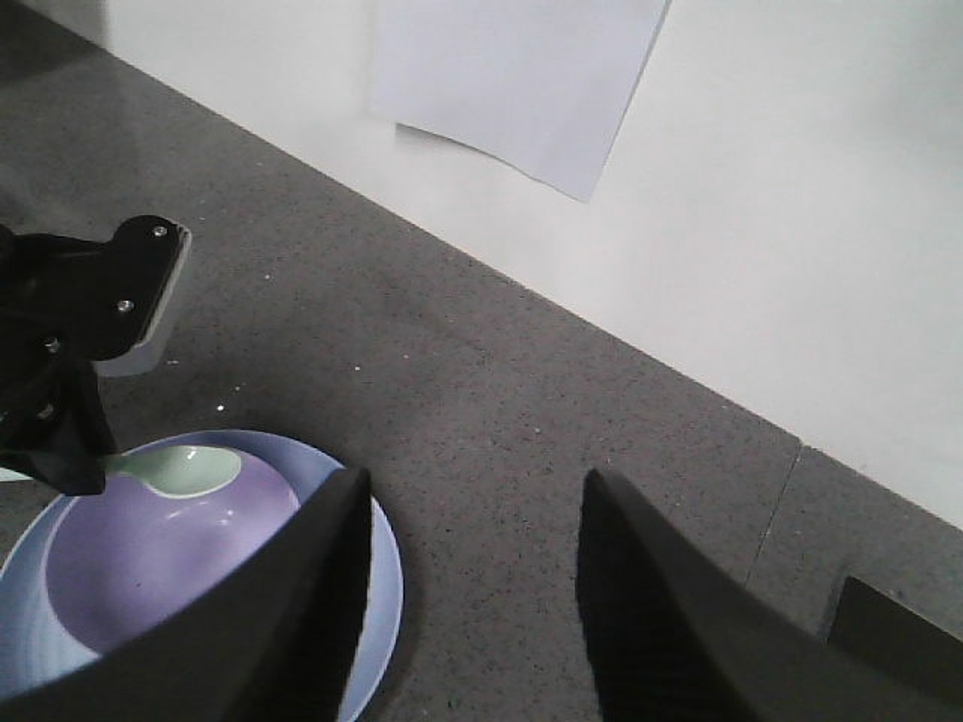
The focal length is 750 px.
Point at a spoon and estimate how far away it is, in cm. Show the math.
Location: (175, 473)
Edge pixels: (171, 445), (171, 497)
Apparent size = 497 - 445 = 52 px
Physical size ≈ 3.0 cm
Distance = focal length * physical size / apparent size = 750 * 3.0 / 52 = 43.3 cm
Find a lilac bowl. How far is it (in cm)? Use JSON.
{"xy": [136, 552], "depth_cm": 44.5}
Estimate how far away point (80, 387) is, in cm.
33.6
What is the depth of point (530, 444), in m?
0.57
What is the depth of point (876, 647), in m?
0.50
